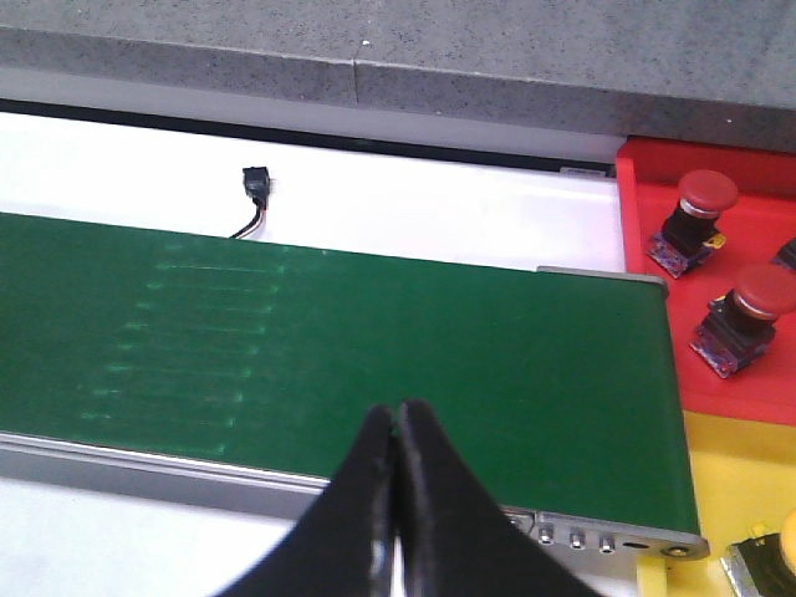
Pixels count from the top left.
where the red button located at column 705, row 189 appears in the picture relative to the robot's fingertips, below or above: Above.
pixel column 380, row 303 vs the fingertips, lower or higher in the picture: Higher.
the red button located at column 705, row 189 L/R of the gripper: Right.
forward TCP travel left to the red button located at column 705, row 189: 31.0 cm.
